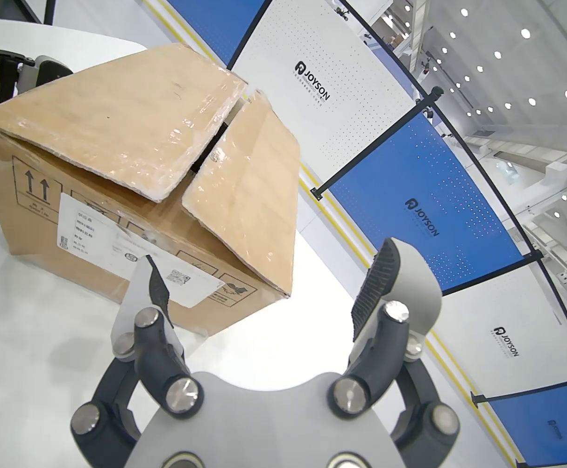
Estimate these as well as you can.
Q1. How far is the wall panels at (311, 46) from me, looking through this camera? (in metres) Number only.
A1. 1.78

Q2. Guess how far the spot at pixel (205, 254) is from the lens. (in metres) Number only.
A2. 0.19

Q3. The spot at pixel (463, 199) vs the spot at pixel (35, 343): how much deeper into the scene is the first? (in metres) Number only.
A3. 1.64

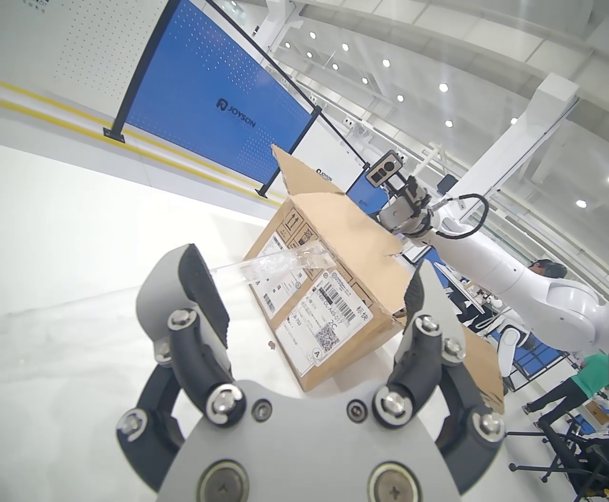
Q4. How far is the spot at pixel (303, 48) from me, looking through this camera? (in metres) Number only.
A4. 6.64

Q5. Guess how far the box at (328, 294) is from the lens. (in metres) Number only.
A5. 0.30

Q6. The spot at pixel (513, 235) vs the spot at pixel (262, 145): how much deeper into the scene is the first? (in metres) Number only.
A6. 3.48

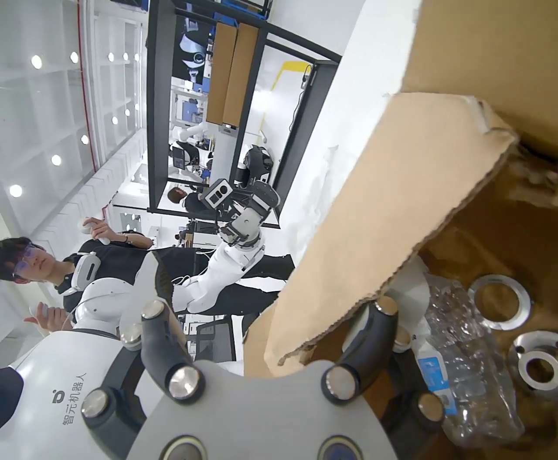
Q7. How far is the spot at pixel (447, 345) from me, looking through this camera? (in metres) Number only.
A7. 0.17

Q8. Guess how far the spot at pixel (281, 260) is from the lens. (in metres) Number only.
A8. 1.03

Q9. The spot at pixel (62, 402) vs the spot at pixel (368, 356): how much deeper into the scene is the first? (in metres) Number only.
A9. 0.24

